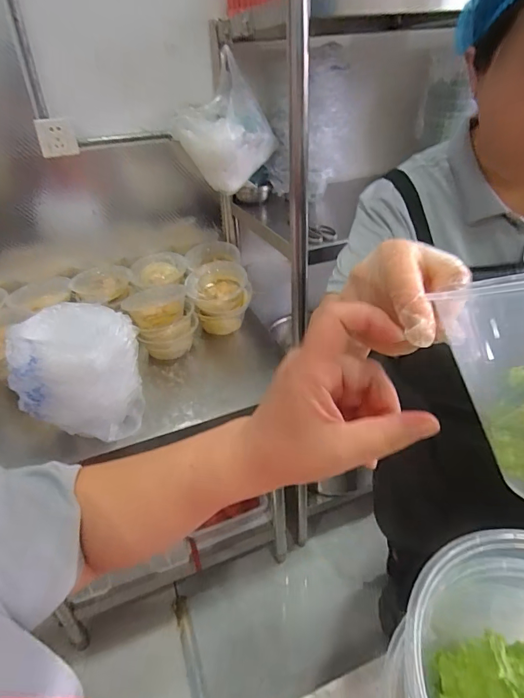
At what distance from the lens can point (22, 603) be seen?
0.874 feet

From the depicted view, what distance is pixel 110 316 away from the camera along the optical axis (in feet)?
2.63

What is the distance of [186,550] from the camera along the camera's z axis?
1261mm

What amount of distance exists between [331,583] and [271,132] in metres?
1.40

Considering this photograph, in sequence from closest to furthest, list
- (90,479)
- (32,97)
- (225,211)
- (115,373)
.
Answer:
1. (90,479)
2. (115,373)
3. (32,97)
4. (225,211)

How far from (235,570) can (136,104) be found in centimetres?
149.2

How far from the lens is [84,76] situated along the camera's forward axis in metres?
1.06

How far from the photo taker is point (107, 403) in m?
0.79

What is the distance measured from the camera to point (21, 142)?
141.3 cm

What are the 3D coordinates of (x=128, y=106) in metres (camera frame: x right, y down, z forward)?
(-0.360, -0.652, 1.060)

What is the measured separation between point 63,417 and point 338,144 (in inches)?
37.12

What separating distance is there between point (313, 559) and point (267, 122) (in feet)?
4.60

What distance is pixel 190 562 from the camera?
1.26 metres

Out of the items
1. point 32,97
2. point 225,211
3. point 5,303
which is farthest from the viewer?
point 225,211

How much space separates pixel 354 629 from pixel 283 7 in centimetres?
157.7

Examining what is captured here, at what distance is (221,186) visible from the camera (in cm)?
108.7

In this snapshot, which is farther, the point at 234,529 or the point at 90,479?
the point at 234,529

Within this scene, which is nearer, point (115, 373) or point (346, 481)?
point (115, 373)

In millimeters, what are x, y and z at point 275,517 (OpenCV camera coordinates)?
(41, 534, 1389)

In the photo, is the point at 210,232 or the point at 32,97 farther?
the point at 210,232

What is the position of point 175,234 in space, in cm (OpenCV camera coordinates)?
(-30.6, -40.5, 143.1)

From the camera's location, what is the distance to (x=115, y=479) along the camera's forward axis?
0.35 metres

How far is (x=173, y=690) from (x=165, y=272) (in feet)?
3.98
